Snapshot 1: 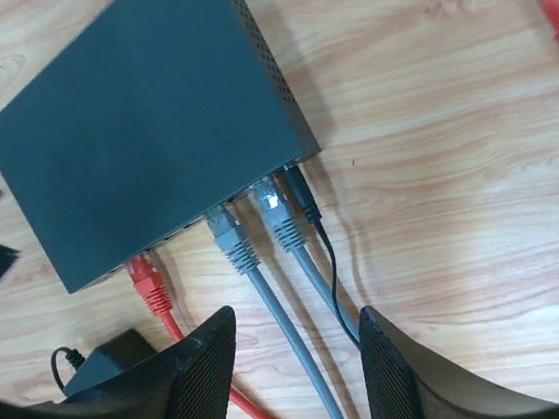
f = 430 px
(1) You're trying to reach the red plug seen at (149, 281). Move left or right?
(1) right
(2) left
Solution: 2
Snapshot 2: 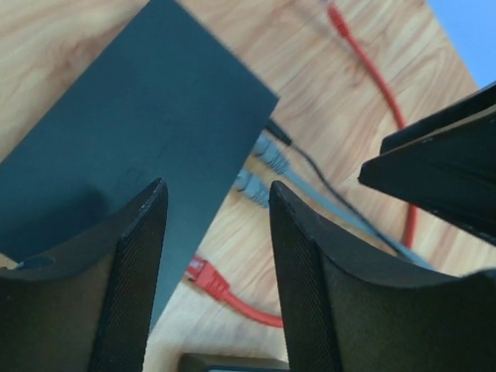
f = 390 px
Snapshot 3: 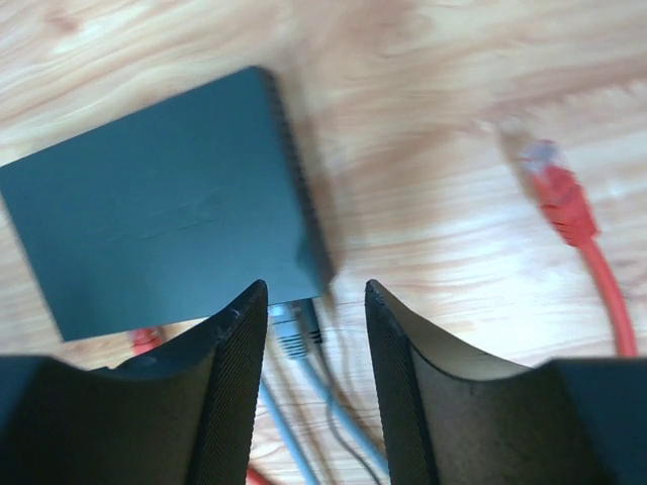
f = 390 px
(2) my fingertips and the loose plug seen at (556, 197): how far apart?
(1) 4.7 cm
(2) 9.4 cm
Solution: 2
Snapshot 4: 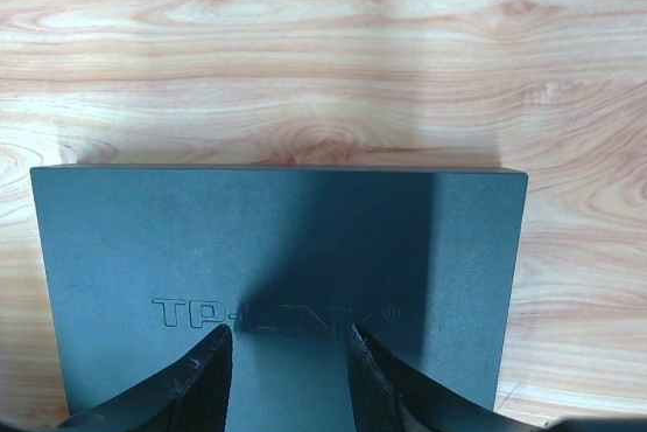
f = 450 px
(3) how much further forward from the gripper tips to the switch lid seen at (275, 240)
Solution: 2.0 cm
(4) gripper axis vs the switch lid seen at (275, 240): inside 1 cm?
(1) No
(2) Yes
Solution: 1
